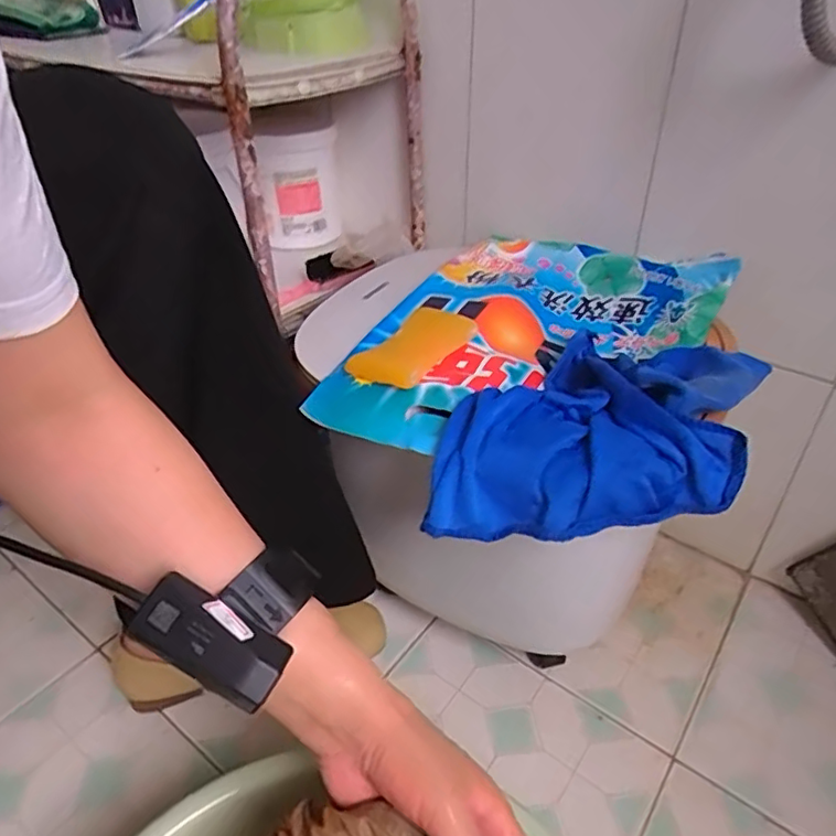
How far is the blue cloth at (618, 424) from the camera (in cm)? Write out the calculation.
Edge pixels: (441, 431), (747, 460)
Physical size ≈ 21.2 cm
Size in the image = √((747 - 441)² + (460 - 431)²) = 307 px
Focal length ≈ 630 px
Distance from the camera = focal length · physical size / size in the image = 630 · 21.2 / 307 = 43.5 cm
